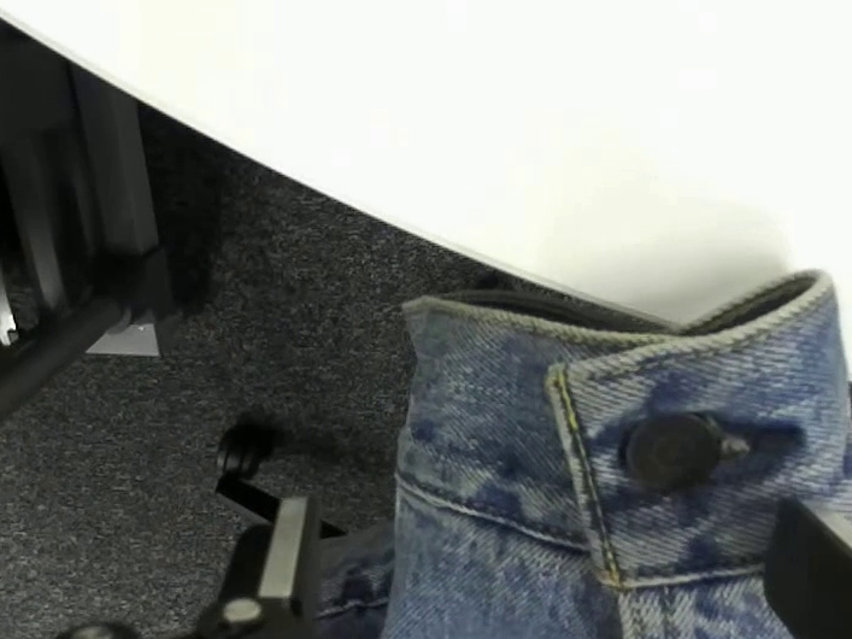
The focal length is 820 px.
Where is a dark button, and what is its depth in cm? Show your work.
Pixel: (675, 440)
Opposite edges: (626, 462), (724, 441)
Size in the image = √((724 − 626)² + (462 − 441)²) = 100 px
Physical size ≈ 1.9 cm
Distance from the camera = focal length × physical size / size in the image = 820 × 1.9 / 100 = 15.6 cm
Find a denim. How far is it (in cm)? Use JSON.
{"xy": [558, 585], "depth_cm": 19.1}
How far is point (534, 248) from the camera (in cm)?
17.0
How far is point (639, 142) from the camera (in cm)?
15.7
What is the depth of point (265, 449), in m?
1.087
